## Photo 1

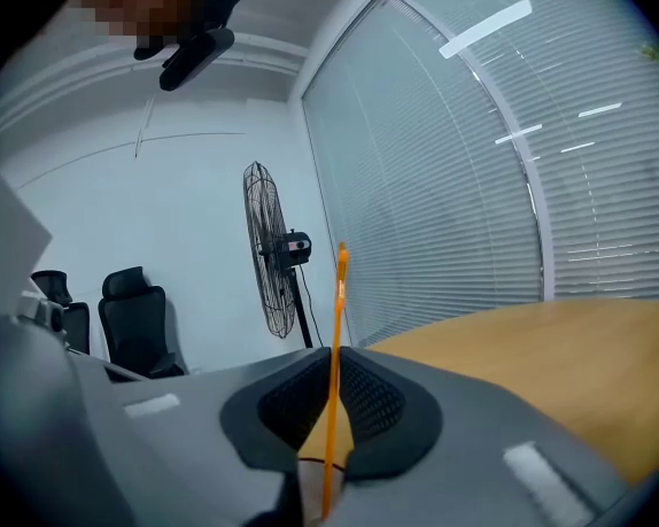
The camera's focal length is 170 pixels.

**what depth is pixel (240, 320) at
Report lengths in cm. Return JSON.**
{"result_cm": 112.6}

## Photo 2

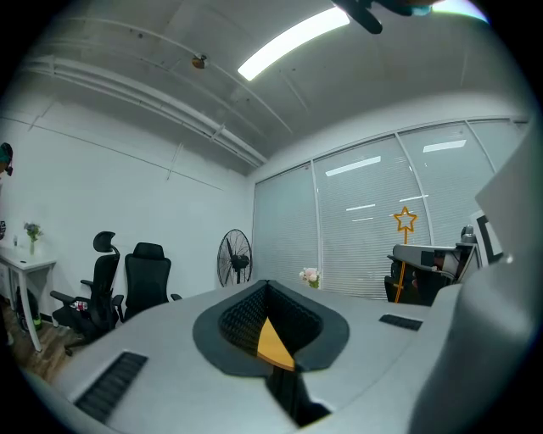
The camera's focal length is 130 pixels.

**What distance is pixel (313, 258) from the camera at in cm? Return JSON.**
{"result_cm": 142.3}

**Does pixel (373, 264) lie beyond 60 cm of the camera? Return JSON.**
{"result": true}

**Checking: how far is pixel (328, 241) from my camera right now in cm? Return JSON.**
{"result_cm": 136.4}

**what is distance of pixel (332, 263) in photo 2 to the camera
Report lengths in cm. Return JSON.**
{"result_cm": 128.1}

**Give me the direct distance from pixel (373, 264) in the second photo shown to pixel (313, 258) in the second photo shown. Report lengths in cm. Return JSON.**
{"result_cm": 65.1}

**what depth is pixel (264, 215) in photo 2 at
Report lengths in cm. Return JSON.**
{"result_cm": 208.9}

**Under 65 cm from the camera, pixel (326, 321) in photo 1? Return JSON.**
{"result": false}

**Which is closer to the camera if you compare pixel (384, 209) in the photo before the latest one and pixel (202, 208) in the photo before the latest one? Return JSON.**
{"result": "pixel (384, 209) in the photo before the latest one"}

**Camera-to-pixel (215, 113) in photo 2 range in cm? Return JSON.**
{"result_cm": 189.8}

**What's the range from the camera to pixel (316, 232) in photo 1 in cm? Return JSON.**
{"result_cm": 131.7}

